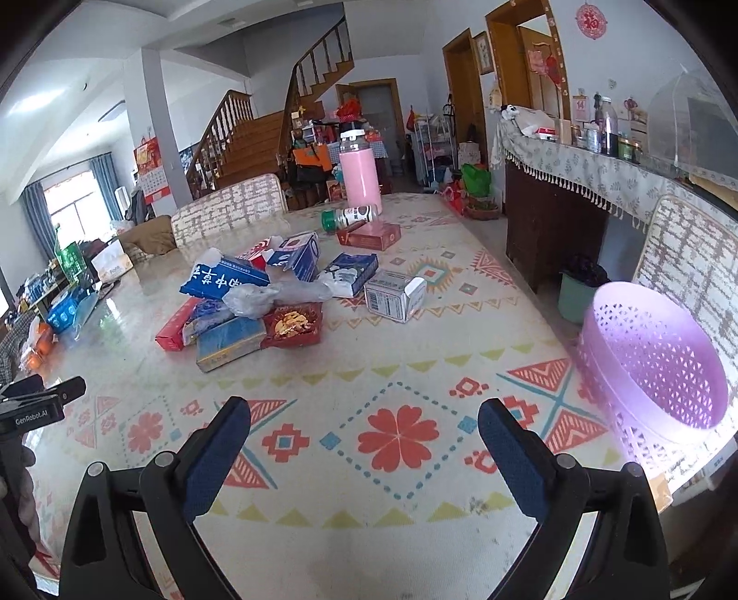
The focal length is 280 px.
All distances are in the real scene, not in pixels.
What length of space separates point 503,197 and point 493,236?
2.328ft

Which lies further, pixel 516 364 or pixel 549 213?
pixel 549 213

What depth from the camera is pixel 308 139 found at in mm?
2525

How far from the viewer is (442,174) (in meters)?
3.47

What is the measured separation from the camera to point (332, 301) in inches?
12.96

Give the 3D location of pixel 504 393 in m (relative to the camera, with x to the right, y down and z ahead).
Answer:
(0.107, 0.057, 0.190)

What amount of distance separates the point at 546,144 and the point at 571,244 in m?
0.60

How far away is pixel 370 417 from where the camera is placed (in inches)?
7.83

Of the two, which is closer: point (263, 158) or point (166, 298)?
point (166, 298)

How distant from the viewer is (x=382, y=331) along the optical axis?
27.4 cm

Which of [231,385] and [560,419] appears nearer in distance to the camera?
[560,419]

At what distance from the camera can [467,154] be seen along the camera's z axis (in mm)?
3024

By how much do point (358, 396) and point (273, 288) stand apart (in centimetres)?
14.0

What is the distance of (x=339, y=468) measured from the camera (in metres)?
0.17

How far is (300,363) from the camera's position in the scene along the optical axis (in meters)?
0.26

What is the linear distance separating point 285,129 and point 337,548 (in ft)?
11.04

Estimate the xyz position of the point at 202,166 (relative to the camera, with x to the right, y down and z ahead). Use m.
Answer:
(-2.176, -2.043, 2.964)
